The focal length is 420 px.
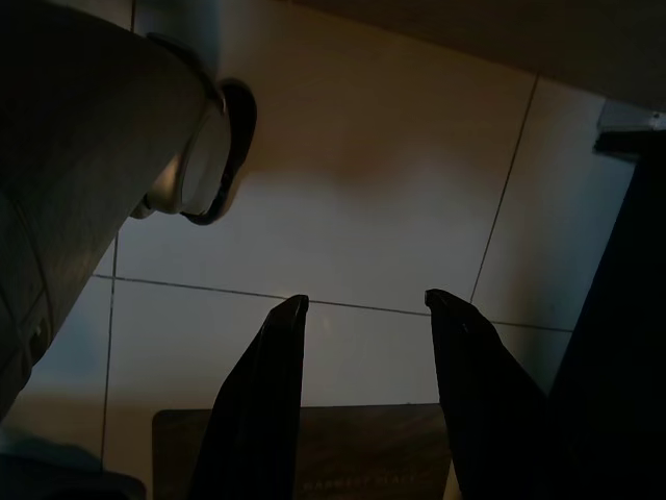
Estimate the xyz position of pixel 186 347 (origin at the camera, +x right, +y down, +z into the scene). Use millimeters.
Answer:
(-223, 153, 628)

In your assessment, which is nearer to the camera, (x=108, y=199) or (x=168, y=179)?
(x=108, y=199)

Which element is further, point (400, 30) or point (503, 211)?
point (503, 211)

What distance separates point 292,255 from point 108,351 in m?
0.304

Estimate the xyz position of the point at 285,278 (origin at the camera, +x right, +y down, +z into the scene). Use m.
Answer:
(-0.074, 0.049, 0.621)

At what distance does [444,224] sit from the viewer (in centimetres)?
63.9

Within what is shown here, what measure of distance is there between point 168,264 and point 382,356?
1.189ft

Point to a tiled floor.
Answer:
(396, 188)

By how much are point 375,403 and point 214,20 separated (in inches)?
24.16

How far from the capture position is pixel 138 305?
1.964 feet

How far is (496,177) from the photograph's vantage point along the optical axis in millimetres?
632

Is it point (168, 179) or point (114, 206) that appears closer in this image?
point (114, 206)

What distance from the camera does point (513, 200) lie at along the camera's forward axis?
0.649m

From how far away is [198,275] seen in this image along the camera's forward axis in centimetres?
59.8

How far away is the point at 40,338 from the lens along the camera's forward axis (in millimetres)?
120

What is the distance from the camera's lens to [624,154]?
64.8 cm

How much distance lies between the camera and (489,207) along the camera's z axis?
64.5 centimetres

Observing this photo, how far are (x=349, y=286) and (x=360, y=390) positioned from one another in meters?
0.187
